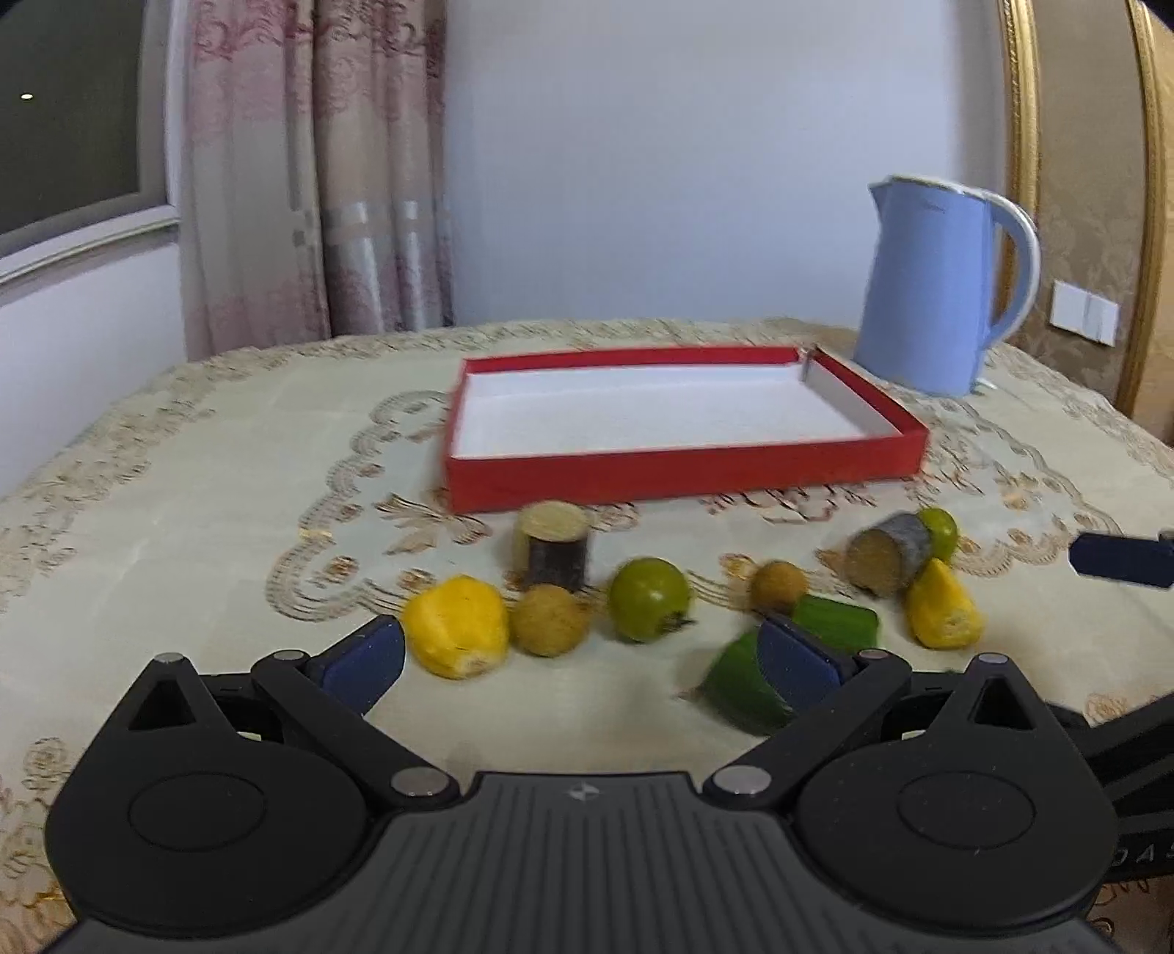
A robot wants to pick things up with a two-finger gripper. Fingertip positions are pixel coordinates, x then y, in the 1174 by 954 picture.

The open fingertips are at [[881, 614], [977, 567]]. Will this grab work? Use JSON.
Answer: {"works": true}

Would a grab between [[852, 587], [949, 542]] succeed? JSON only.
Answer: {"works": true}

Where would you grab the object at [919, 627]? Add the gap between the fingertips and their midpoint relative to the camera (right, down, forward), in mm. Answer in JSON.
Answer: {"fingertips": [[868, 608], [979, 567]], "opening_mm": 89, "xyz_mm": [174, 50, 232]}

